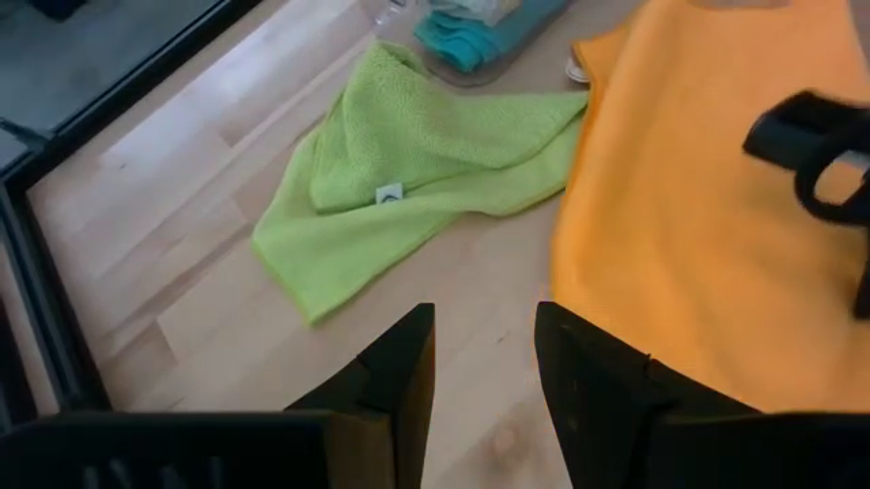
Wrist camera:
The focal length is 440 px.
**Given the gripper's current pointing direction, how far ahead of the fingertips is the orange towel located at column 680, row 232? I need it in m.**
0.168 m.

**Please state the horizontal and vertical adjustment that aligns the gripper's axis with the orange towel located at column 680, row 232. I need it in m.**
Right: 0.142 m and down: 0.030 m.

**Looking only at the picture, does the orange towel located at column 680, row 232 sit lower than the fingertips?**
No.

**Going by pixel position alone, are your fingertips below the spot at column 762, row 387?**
No.

